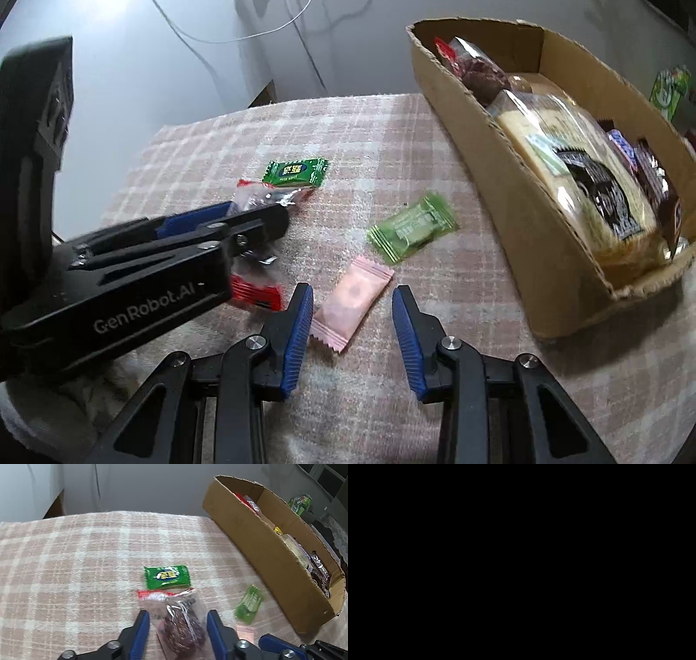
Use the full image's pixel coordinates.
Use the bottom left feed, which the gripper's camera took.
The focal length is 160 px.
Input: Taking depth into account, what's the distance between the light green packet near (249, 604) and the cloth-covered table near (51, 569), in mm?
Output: 212 mm.
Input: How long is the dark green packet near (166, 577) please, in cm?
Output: 4.4 cm.
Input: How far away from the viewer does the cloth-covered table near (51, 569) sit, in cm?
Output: 12.6 cm.
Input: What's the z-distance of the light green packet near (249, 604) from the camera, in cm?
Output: 15.7 cm.
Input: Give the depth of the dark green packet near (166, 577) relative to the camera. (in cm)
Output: 15.0 cm.
